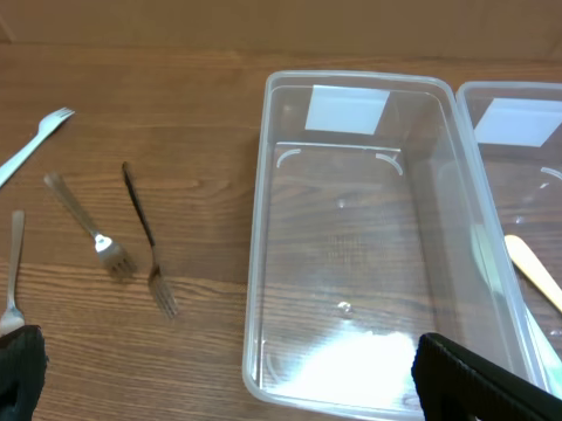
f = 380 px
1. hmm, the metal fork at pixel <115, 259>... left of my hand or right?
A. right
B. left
B.
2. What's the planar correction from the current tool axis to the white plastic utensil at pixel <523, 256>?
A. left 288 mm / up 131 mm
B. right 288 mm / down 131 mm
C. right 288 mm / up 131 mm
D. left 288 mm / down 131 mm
B.
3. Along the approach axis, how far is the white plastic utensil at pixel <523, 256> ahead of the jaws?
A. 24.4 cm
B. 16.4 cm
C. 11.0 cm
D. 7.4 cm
A.
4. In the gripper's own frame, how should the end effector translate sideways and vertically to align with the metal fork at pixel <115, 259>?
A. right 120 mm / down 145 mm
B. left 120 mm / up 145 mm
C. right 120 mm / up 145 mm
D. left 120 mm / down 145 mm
D.
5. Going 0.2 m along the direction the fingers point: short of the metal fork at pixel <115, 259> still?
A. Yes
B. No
A.
